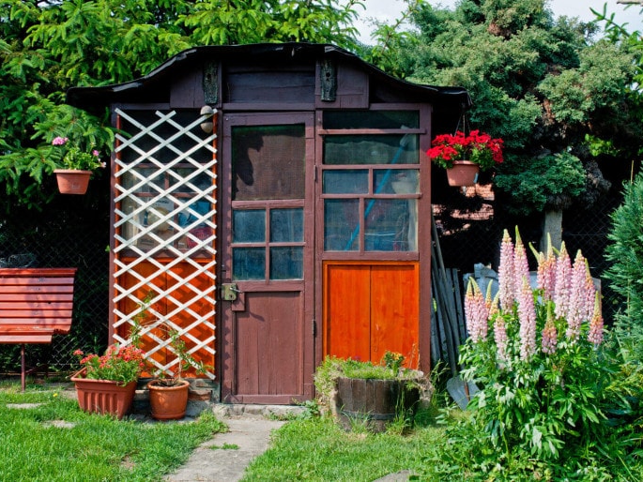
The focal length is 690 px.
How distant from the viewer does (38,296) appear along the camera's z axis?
24.3 feet

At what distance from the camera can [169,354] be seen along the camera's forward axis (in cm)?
672

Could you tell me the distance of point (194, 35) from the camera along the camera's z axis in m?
8.40

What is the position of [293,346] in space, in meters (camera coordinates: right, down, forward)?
(-0.27, 1.01, 6.63)

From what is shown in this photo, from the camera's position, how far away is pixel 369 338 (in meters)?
6.59

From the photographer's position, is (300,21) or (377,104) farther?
(300,21)

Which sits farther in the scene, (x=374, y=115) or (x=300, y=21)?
(x=300, y=21)

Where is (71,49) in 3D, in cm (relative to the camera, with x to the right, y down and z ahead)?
(-270, -207, 747)

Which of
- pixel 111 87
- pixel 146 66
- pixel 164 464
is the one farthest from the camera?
pixel 146 66

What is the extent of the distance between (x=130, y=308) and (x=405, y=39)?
545 centimetres

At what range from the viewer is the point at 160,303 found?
22.1 ft

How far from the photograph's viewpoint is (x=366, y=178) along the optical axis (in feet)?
21.8

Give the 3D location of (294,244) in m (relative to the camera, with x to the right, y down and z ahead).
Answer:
(-0.26, 0.03, 6.63)

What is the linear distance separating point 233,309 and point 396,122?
7.86 feet

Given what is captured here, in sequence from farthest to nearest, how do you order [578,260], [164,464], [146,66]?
[146,66]
[164,464]
[578,260]

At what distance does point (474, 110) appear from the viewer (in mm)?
8319

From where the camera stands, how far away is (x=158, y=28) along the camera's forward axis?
8.63 meters

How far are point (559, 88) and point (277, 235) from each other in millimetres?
4073

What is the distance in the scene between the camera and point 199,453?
532 cm

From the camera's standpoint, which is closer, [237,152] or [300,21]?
[237,152]

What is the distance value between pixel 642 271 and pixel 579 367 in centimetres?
195

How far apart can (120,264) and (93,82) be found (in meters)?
2.18

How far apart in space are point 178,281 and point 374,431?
7.83 feet
